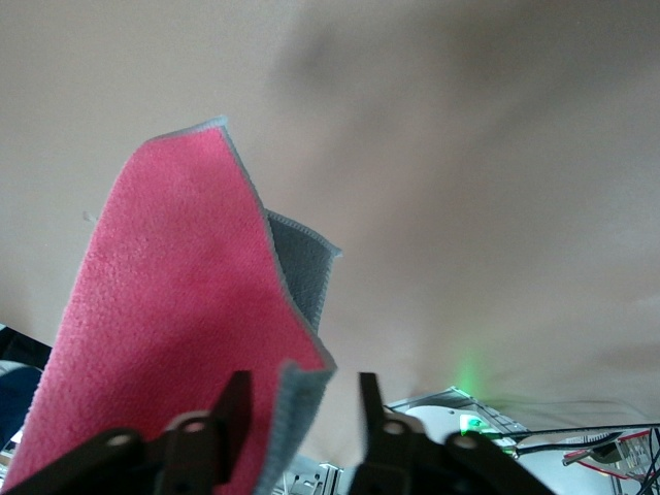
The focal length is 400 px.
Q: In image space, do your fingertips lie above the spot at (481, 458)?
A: Yes.
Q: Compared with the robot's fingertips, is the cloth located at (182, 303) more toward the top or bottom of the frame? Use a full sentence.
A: The cloth located at (182, 303) is closer to the top edge than the robot's fingertips.
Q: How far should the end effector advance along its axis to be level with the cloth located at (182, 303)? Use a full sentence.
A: Projected onto the approach axis, the distance from the fingertips to the cloth located at (182, 303) comes to 0.9 cm.
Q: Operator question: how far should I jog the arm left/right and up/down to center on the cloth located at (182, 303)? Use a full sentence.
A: The horizontal and vertical correction to target the cloth located at (182, 303) is 5.3 cm left and 3.6 cm up.
